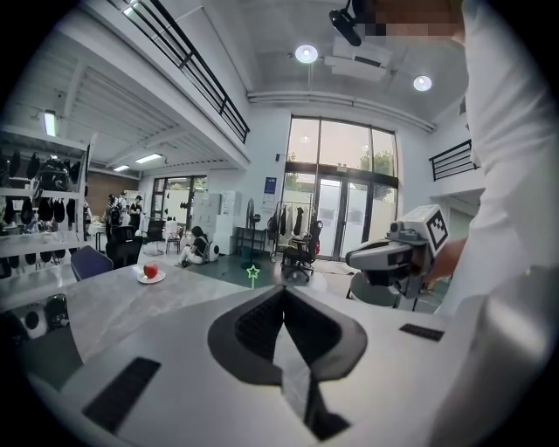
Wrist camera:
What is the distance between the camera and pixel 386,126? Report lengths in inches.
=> 119.1 in.
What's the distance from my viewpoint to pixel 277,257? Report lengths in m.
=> 3.479 m.
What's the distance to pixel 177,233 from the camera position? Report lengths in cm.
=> 379.1 cm.
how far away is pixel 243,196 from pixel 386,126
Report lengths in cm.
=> 511.2 cm.
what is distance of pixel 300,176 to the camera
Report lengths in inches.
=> 143.4 in.
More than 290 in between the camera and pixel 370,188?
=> No.
